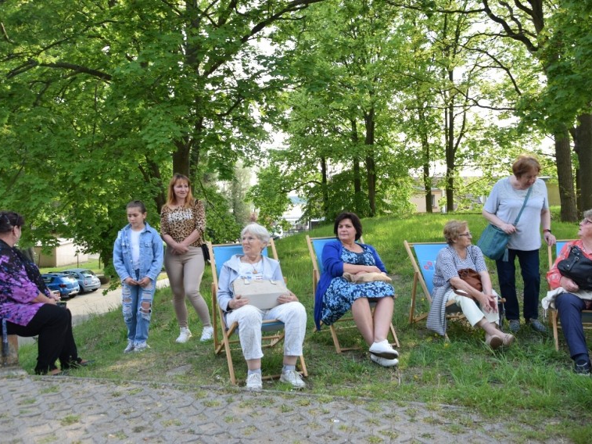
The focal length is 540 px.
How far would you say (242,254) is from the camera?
5120 millimetres

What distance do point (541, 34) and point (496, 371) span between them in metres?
8.50

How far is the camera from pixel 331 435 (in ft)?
9.89

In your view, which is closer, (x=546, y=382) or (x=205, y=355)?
(x=546, y=382)

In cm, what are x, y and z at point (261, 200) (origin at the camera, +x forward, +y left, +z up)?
(2577, 164, 103)

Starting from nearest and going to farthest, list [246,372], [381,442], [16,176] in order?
[381,442]
[246,372]
[16,176]

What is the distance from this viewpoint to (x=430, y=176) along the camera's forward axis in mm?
24426

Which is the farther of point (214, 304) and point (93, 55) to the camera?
point (93, 55)

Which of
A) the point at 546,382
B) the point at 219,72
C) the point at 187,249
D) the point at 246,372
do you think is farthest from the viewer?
the point at 219,72

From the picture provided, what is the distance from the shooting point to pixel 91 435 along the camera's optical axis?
305 cm

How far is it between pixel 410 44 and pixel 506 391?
516 inches

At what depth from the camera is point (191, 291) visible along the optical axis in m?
5.56

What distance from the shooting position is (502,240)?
206 inches

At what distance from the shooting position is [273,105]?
430 inches

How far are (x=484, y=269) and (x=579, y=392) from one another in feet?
5.69

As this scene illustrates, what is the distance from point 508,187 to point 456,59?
13.1 metres

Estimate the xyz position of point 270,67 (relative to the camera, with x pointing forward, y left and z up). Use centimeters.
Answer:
(977, 45, 280)

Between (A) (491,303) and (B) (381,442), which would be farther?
(A) (491,303)

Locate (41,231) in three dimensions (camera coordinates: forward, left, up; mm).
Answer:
(10492, 4941, -189)

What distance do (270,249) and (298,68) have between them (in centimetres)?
514

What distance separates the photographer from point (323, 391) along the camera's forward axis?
386 centimetres

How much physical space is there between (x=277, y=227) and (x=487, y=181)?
10551 millimetres

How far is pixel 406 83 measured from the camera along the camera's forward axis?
14690 mm
